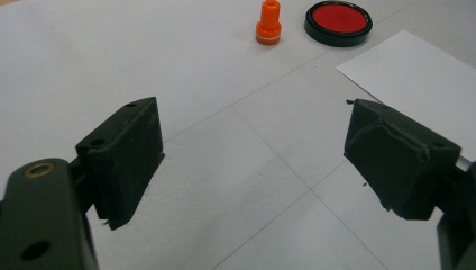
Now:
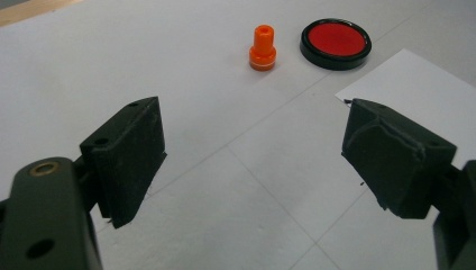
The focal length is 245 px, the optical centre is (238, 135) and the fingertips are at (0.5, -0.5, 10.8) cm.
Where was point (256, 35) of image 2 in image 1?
[263, 9]
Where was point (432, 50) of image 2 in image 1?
[431, 32]
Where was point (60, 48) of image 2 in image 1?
[77, 19]
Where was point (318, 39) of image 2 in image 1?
[321, 18]
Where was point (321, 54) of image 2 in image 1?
[324, 30]
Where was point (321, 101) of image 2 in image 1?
[322, 73]
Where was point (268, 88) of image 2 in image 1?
[272, 60]
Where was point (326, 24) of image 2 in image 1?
[329, 5]
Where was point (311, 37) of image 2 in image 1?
[315, 16]
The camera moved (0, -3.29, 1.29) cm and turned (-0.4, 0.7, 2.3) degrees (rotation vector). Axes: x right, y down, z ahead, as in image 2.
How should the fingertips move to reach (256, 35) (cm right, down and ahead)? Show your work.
Match in image 1: (263, 9)
Lens distortion: small
Without the rotation = (263, 9) rotated by (0.4, -0.7, -2.3) degrees = (255, 6)
Parallax in y = 6 - 35 = -29 px
Pixels from centre = 6 - 135 = -129 px
Depth = (focal length * move down - pixels from centre * move ahead) / parallax = (245 * (-3.29) - (-129) * 1.29) / (-29) = (-806.05 - (-166.41)) / (-29) = -639.64 / (-29) = 22.1 cm
Right of the camera = (x - centre x) * depth / focal length = (256 - 238) * 22.1 / 245 = 1.6 cm
Down from the camera = (y - centre y) * depth / focal length = (35 - 135) * 22.1 / 245 = -9.0 cm
Offset = (right, down, depth) - fingertips = (1.6, -9.0, 22.1) - (0.5, -0.5, 10.8) = (1.1, -8.5, 11.3) cm
If I closed now, would that point be between the fingertips? no
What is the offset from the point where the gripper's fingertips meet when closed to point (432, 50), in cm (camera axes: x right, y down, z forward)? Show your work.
Match in image 1: (431, 32)
Lens distortion: small
Without the rotation = (431, 32) rotated by (0.4, -0.7, -2.3) degrees = (422, 23)
Parallax in y = 23 - 50 = -27 px
Pixels from centre = 23 - 135 = -112 px
Depth = (focal length * move down - pixels from centre * move ahead) / parallax = (245 * (-3.29) - (-112) * 1.29) / (-27) = (-806.05 - (-144.48)) / (-27) = -661.57 / (-27) = 24.5 cm
Right of the camera ~ 19.7 cm
Down from the camera ~ -8.6 cm
Offset = (right, down, depth) - fingertips = (19.7, -8.6, 24.5) - (0.5, -0.5, 10.8) = (19.2, -8.1, 13.7) cm
If I closed now, would that point be between the fingertips? no
